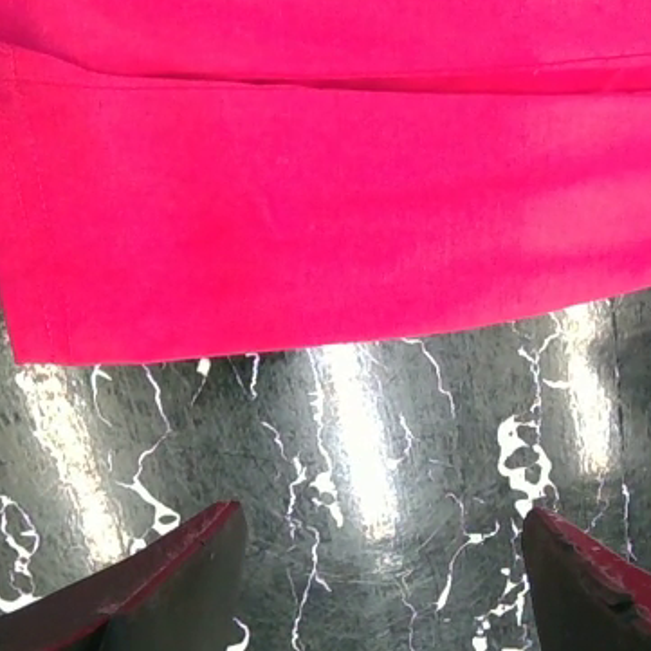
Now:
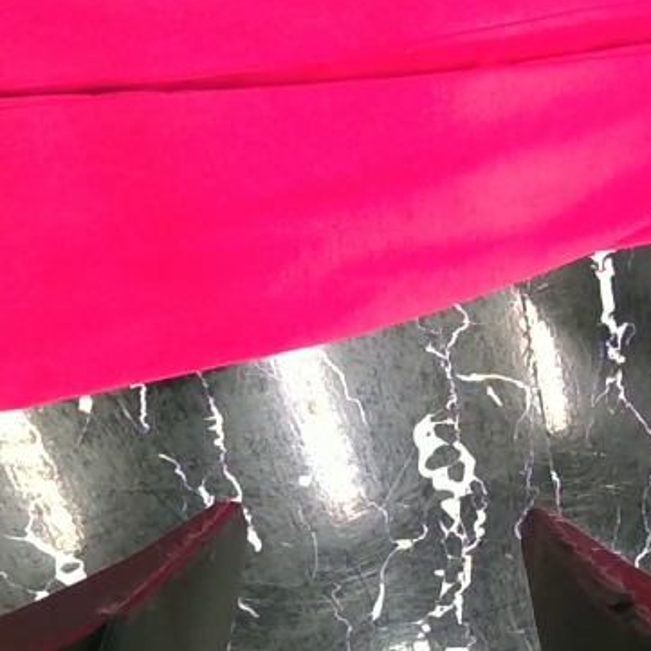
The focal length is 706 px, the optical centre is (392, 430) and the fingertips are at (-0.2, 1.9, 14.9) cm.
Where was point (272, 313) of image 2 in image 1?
[384, 300]
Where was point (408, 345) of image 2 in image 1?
[502, 346]
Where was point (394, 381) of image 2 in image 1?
[485, 379]
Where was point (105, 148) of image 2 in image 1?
[256, 133]
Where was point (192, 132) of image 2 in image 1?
[331, 126]
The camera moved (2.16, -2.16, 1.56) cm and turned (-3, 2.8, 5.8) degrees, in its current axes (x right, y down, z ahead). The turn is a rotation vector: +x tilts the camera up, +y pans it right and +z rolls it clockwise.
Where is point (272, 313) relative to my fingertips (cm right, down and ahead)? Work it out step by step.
Match in image 1: (384, 300)
Lens distortion: small
Corrected for the turn = (384, 300) rotated by (3, -2.8, -5.8) degrees = (334, 264)
Shift in x = 334 - 272 = 62 px
Pixels from centre = 334 - 392 = -58 px
Depth = (focal length × move right - pixels from centre × move ahead) / shift = (706 × 2.16 - (-58) × 1.56) / 62 = (1524.96 - (-90.48)) / 62 = 1615.44 / 62 = 26.1 cm
Right of the camera = (x - centre x) × depth / focal length = (272 - 392) × 26.1 / 706 = -4.4 cm
Down from the camera = (y - centre y) × depth / focal length = (313 - 430) × 26.1 / 706 = -4.3 cm
Offset = (right, down, depth) - fingertips = (-4.4, -4.3, 26.1) - (-0.2, 1.9, 14.9) = (-4.2, -6.2, 11.2) cm
Between the fingers? no
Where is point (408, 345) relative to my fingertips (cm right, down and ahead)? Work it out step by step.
Match in image 1: (502, 346)
Lens distortion: small
Corrected for the turn = (502, 346) rotated by (3, -2.8, -5.8) degrees = (457, 300)
Shift in x = 457 - 408 = 49 px
Pixels from centre = 457 - 392 = 65 px
Depth = (focal length × move right - pixels from centre × move ahead) / shift = (706 × 2.16 - 65 × 1.56) / 49 = (1524.96 - 101.4) / 49 = 1423.56 / 49 = 29.1 cm
Right of the camera = (x - centre x) × depth / focal length = (408 - 392) × 29.1 / 706 = 0.7 cm
Down from the camera = (y - centre y) × depth / focal length = (345 - 430) × 29.1 / 706 = -3.5 cm
Offset = (right, down, depth) - fingertips = (0.7, -3.5, 29.1) - (-0.2, 1.9, 14.9) = (0.9, -5.4, 14.2) cm
Between the fingers? no
